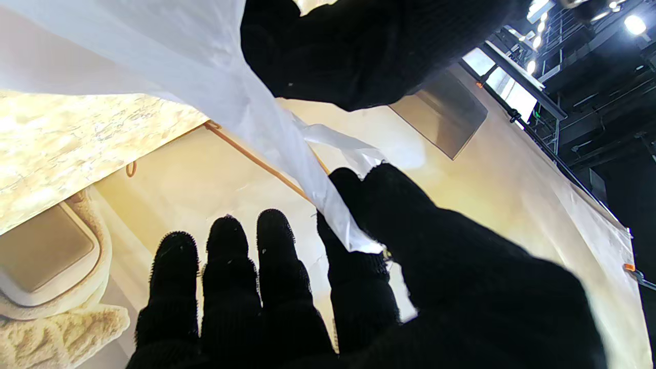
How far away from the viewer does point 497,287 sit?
0.050 m.
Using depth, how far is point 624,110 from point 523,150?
2.384 m.
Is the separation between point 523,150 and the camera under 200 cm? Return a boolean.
True
